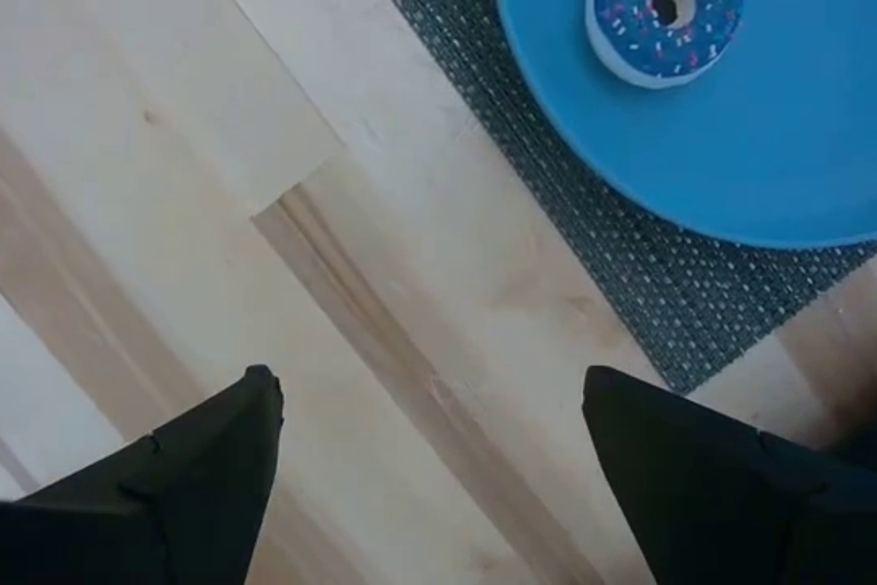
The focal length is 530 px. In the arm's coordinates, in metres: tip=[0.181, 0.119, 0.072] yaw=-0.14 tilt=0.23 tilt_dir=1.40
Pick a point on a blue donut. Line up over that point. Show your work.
Blue donut: pixel (655, 49)
Going straight down, the gripper lands at: (413, 320)
Error right in the picture ≈ 0.075 m
Error up in the picture ≈ 0.089 m
Picture right, in the arm's axes = (cos(yaw), sin(yaw)) = (cos(-0.14), sin(-0.14)) = (0.990, -0.140)
Picture up, in the arm's axes = (-sin(yaw), cos(yaw)) = (0.140, 0.990)
Move = error right × picture right + error up × picture up = 0.075 × (0.990, -0.140) + 0.089 × (0.140, 0.990) = (0.087, 0.078) m
Target = tip + move = (0.181, 0.119) + (0.087, 0.078) = (0.268, 0.197) m
Distance to move = √(0.087² + 0.078²) = 0.117 m
Lined up already (within 0.02 m)? 0.117 ≥ 0.02, so no
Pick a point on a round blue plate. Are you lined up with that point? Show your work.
Round blue plate: pixel (752, 153)
Going straight down, the gripper lands at: (413, 320)
Error right in the picture ≈ 0.118 m
Error up in the picture ≈ 0.059 m
Picture right, in the arm's axes = (cos(yaw), sin(yaw)) = (cos(-0.14), sin(-0.14)) = (0.990, -0.140)
Picture up, in the arm's axes = (-sin(yaw), cos(yaw)) = (0.140, 0.990)
Move = error right × picture right + error up × picture up = 0.118 × (0.990, -0.140) + 0.059 × (0.140, 0.990) = (0.125, 0.042) m
Target = tip + move = (0.181, 0.119) + (0.125, 0.042) = (0.306, 0.161) m
Distance to move = √(0.125² + 0.042²) = 0.132 m
Lined up (within 0.02 m)? 0.132 ≥ 0.02, so no
